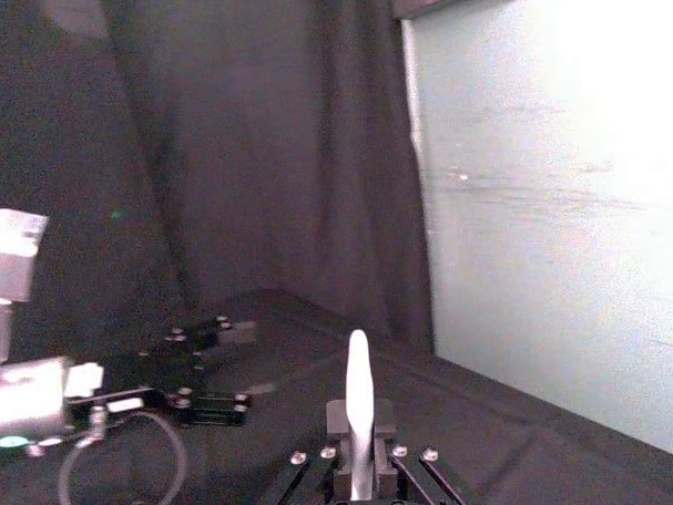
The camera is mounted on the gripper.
Q1. Give the depth of point (x=601, y=28) relative to the camera. Use inches. Leave out the unit.
A1. 21.6

Q2. Please tell me the depth of point (x=283, y=220) as seen from the camera. Use inches. Leave out the unit.
A2. 31.2

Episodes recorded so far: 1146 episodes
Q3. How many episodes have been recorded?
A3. 1146 episodes.

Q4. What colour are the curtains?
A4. Dark grey or black.

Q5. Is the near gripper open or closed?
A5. It looks closed.

Q6. Work out how far the spot at (x=358, y=399) is from the camera's viewpoint. Use inches. Leave out the unit.
A6. 5.7

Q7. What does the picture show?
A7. A gripper with a pale, narrow tip points over a dark cloth surface, with another robot arm at the left, dark curtains behind and a pale panel on the right.

Q8. Which is farther out, point (x=571, y=254) or point (x=632, y=146)?
A8. point (x=571, y=254)

